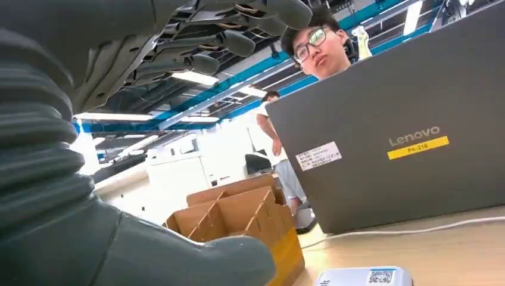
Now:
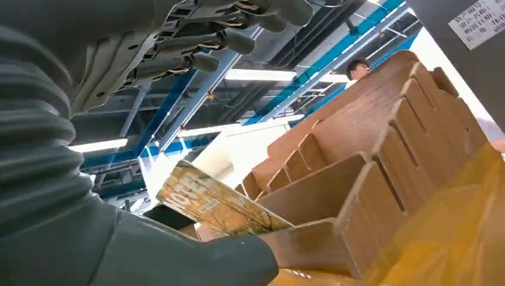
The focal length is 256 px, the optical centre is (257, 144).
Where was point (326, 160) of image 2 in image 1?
[224, 218]
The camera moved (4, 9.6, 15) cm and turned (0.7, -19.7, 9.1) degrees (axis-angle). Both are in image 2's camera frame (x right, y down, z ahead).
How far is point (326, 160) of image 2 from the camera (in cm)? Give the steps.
Match in image 1: (224, 218)
Lens distortion: small
Corrected for the turn = (224, 218) rotated by (-0.7, 19.7, -9.1) degrees = (326, 220)
Shift in y = 220 − 160 = 60 px
Pixels from centre = 220 − 144 = 76 px
Depth = (focal length × move down − pixels from centre × move ahead) ÷ shift = (256 × 9.6 − 76 × 15) ÷ 60 = (2457.6 − 1140) ÷ 60 = 1317.6 ÷ 60 = 22.0 cm
